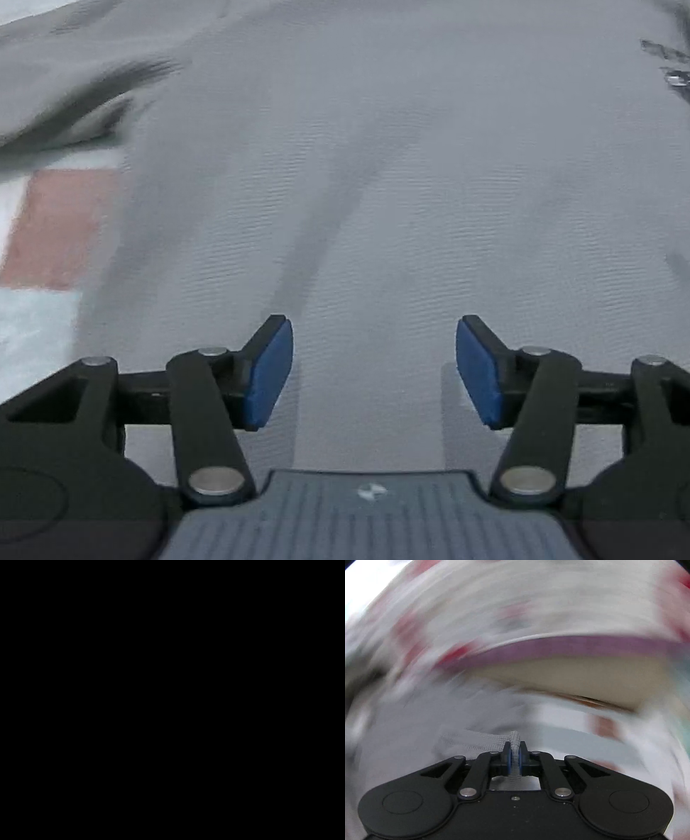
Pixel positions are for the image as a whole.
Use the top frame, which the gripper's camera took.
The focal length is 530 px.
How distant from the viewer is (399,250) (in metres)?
0.219

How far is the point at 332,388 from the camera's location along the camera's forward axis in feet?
0.630

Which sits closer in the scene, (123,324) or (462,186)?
(123,324)

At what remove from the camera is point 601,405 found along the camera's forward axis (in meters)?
0.090

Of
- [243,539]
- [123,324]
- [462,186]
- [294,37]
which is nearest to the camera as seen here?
[243,539]

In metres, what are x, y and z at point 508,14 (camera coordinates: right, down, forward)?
(0.108, -0.172, 0.305)

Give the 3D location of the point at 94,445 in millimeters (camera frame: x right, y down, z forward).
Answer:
(-36, 25, 68)

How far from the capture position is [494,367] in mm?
105

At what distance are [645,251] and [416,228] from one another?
0.363 ft

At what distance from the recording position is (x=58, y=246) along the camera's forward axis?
0.737ft

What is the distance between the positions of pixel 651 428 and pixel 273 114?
22.1 cm

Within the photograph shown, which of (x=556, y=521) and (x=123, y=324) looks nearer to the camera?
(x=556, y=521)

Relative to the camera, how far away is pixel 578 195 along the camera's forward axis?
0.773ft

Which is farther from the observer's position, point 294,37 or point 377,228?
point 294,37

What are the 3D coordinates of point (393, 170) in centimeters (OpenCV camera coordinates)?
(2.2, -5.0, 23.8)

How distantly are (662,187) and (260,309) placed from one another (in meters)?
0.211

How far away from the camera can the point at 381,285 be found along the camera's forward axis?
0.212m

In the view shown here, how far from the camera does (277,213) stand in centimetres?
22.5

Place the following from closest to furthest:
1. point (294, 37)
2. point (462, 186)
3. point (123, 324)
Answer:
point (123, 324), point (462, 186), point (294, 37)

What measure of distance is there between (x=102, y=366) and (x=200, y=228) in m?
0.133

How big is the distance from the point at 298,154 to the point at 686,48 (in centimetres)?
30.6

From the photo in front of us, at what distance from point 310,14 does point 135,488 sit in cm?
28.7

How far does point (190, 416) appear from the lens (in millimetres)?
79
